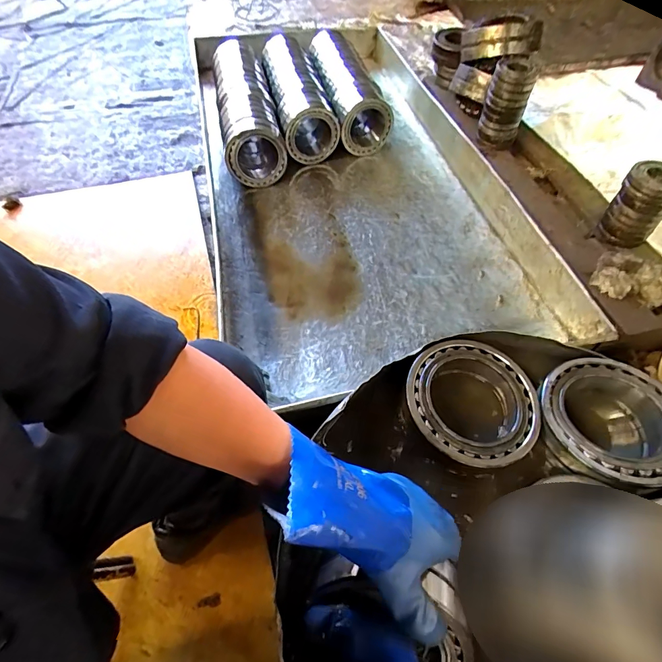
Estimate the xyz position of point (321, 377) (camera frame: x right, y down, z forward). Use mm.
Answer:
(-18, 92, 753)

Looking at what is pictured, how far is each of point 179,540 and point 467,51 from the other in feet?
4.456

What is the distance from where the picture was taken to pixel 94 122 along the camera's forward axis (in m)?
1.373

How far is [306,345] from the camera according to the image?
0.802m

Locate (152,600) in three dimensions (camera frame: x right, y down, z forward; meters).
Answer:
(-0.307, 0.464, 0.657)

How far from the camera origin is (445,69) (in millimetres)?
1175

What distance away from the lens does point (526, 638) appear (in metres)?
0.368

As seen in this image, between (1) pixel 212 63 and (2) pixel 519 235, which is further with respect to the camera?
(1) pixel 212 63

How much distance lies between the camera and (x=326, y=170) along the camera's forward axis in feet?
3.600

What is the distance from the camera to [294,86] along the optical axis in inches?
41.63

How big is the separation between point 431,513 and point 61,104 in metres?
1.846

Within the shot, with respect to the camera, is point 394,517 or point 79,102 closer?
point 394,517

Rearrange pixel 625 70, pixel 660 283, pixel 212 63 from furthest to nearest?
pixel 625 70 > pixel 212 63 > pixel 660 283

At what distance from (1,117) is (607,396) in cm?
198.1

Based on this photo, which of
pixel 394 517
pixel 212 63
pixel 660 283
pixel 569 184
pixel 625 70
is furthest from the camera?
pixel 625 70

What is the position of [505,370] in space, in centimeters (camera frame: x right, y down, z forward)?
(23.0, 5.2, 50.2)

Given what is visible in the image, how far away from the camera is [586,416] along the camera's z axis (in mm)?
536

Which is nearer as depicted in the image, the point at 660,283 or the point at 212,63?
the point at 660,283

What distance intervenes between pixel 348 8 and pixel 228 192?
1.131 meters

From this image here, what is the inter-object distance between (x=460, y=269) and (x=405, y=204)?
0.238 meters

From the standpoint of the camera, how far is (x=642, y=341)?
32.96 inches

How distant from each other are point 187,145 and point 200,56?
27.0cm

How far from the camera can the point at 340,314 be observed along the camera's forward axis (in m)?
0.852
